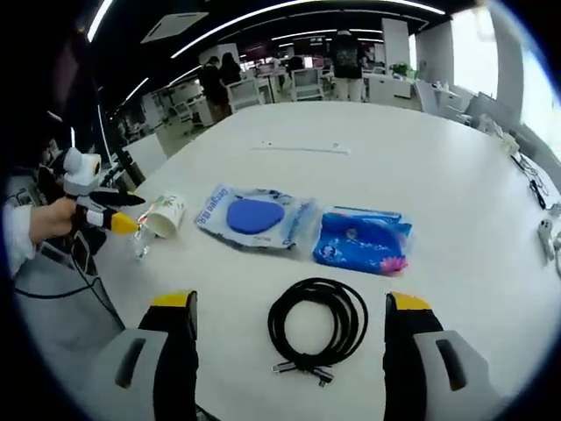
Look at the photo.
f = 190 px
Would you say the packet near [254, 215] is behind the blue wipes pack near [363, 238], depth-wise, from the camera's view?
Yes.
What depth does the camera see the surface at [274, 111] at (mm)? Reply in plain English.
Looking through the camera, the surface at [274, 111] is about 835 millimeters away.
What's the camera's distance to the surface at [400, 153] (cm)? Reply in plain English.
The distance between the lens and the surface at [400, 153] is 40.7 centimeters.
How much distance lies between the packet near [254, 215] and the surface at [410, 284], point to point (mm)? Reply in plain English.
The estimated distance from the surface at [410, 284] to the packet near [254, 215] is 268 millimeters.
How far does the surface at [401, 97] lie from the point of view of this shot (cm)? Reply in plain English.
The surface at [401, 97] is at a depth of 285.5 centimeters.
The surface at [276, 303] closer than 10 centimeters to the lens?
No.
